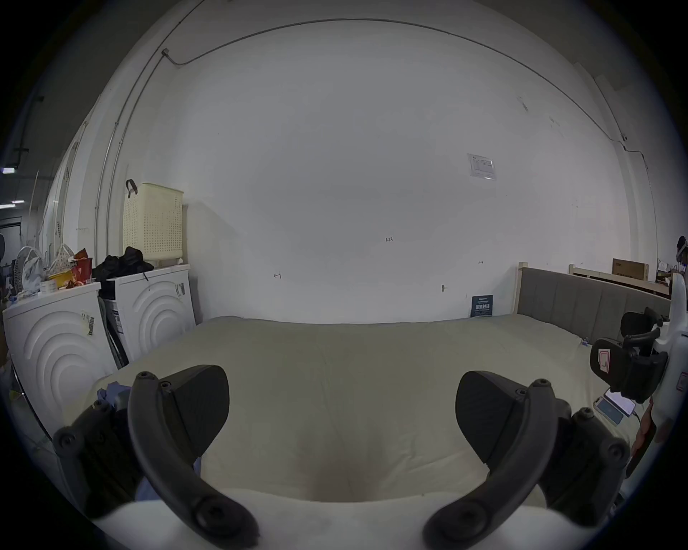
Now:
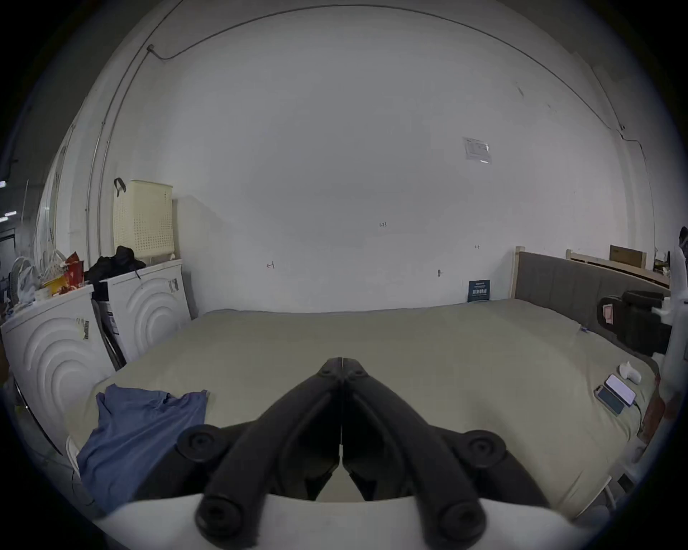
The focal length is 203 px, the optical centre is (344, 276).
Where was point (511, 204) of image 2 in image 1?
[514, 220]
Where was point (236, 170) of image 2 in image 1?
[247, 180]
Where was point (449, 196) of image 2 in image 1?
[454, 213]
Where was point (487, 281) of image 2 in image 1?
[490, 297]
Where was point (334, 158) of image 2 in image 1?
[344, 172]
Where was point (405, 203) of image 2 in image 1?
[411, 219]
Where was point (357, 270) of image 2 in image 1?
[362, 284]
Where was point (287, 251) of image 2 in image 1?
[295, 262]
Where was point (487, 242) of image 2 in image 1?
[491, 258]
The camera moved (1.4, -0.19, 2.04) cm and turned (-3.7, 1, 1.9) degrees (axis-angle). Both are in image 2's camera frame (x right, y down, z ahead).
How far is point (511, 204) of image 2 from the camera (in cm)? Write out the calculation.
Same point in image 1: (514, 220)
Lens distortion: too large to triangulate
Depth by eye ≈ 102.3 cm
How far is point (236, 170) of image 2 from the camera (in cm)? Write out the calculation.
Same point in image 1: (247, 180)
Lens distortion: too large to triangulate
Depth by eye ≈ 101.5 cm
